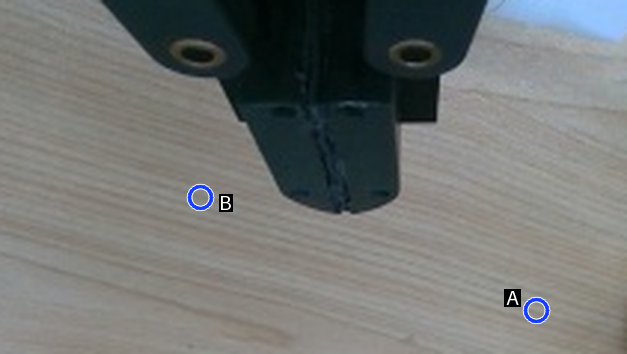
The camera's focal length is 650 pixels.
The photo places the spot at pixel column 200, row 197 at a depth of 16.7 cm.
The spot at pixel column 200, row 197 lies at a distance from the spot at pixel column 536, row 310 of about 10.6 cm.
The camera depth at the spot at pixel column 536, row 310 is 19.2 cm.
